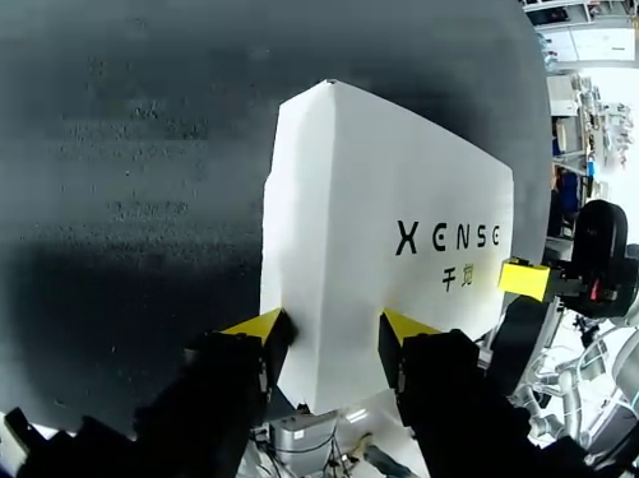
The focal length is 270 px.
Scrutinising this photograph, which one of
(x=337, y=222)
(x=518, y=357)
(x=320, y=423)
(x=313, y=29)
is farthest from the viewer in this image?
(x=518, y=357)

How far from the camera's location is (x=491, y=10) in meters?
0.225

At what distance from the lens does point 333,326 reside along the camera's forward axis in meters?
0.098

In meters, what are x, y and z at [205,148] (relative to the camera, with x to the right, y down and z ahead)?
(-0.051, -0.039, 0.107)

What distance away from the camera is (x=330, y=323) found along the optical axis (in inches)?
3.82

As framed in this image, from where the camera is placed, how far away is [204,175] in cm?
10.9

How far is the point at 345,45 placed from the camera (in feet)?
0.423

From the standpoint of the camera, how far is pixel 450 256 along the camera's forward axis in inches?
5.21

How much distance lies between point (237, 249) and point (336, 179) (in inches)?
2.39

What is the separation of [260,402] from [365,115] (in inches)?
4.29

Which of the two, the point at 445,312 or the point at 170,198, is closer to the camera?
the point at 170,198

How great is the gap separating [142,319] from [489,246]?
211 millimetres

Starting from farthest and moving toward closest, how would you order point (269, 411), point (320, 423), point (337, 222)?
point (320, 423) > point (269, 411) > point (337, 222)

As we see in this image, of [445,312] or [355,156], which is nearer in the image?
[355,156]

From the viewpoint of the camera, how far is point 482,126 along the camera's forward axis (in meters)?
0.223

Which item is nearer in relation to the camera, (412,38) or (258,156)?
(258,156)

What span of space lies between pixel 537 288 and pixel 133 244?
0.830ft

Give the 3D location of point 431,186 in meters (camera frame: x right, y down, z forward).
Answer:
(0.053, -0.024, 0.118)

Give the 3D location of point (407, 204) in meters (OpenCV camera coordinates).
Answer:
(0.038, -0.014, 0.110)

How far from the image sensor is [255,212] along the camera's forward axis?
12.5 centimetres

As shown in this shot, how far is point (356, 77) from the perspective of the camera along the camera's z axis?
5.41 inches

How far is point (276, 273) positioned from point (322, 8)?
0.151 m

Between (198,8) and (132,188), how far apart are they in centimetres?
9.2
